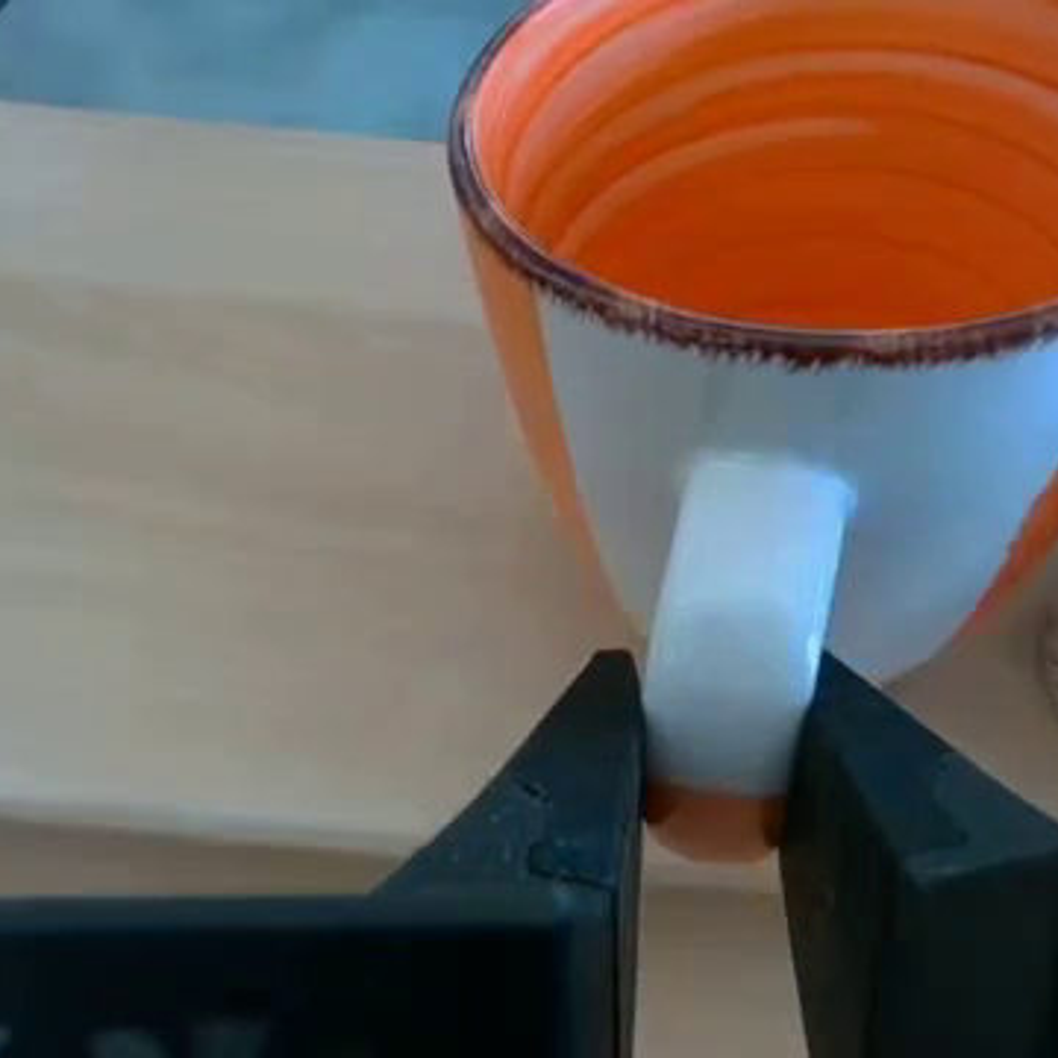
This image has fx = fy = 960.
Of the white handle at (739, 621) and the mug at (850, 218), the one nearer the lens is the white handle.
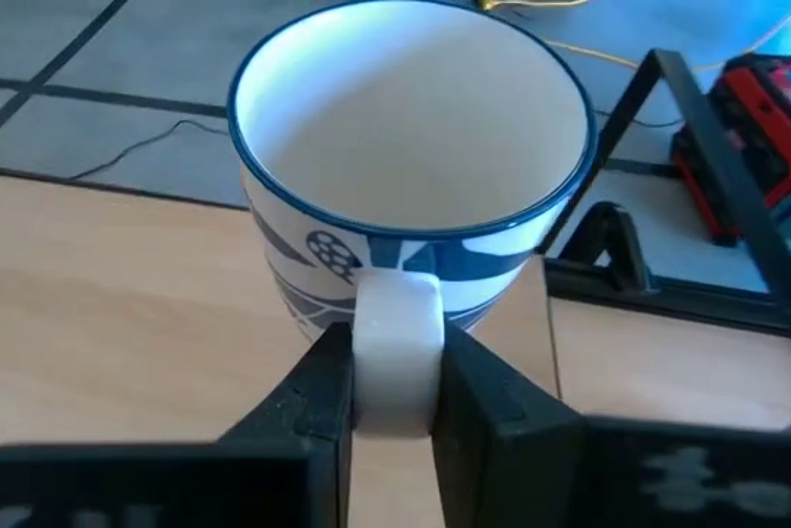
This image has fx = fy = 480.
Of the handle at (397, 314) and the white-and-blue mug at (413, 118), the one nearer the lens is the handle.
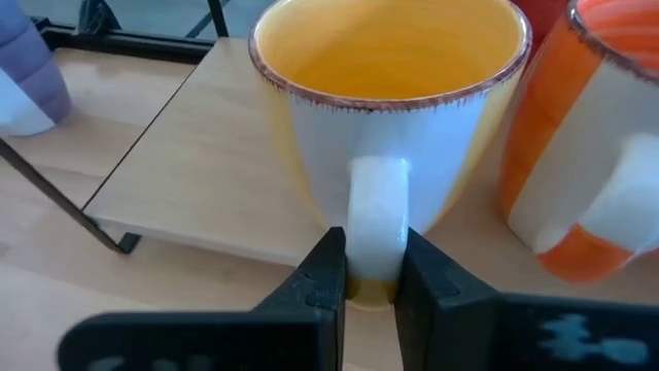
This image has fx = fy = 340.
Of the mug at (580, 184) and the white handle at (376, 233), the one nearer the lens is the white handle.
